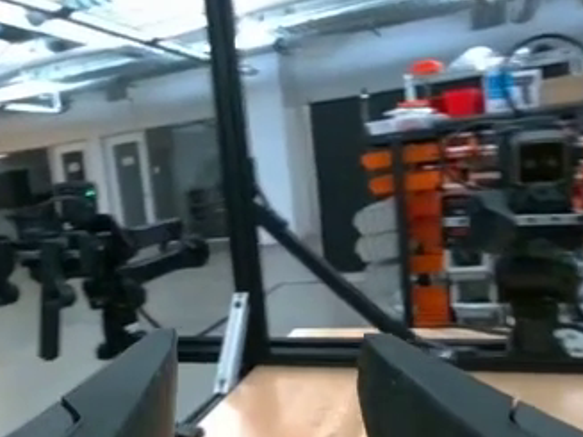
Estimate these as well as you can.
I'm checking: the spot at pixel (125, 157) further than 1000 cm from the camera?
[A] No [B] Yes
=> A
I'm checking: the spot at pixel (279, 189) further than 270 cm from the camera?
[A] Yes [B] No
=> A
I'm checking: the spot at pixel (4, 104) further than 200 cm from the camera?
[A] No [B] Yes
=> B
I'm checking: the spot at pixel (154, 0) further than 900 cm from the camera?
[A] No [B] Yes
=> A
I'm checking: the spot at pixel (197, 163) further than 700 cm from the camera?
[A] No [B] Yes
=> A
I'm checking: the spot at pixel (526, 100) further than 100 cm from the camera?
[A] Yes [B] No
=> A
